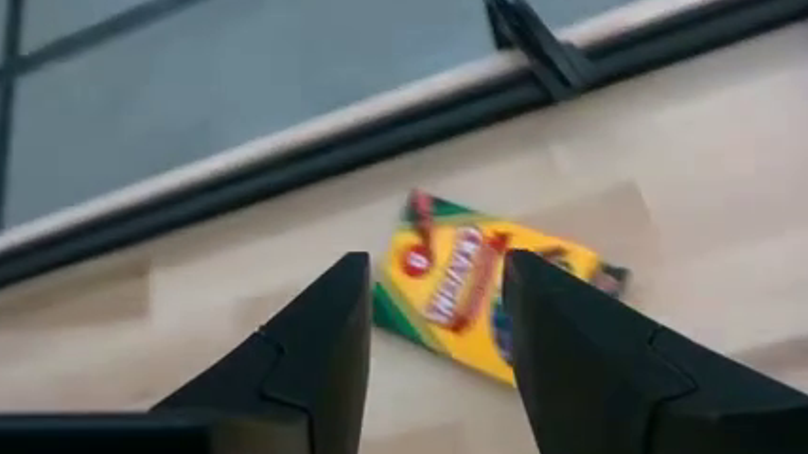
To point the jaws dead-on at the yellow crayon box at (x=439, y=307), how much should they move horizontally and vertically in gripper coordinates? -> Shift 14 mm to the right and 106 mm down.
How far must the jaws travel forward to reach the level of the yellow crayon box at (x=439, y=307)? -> About 163 mm along the axis.
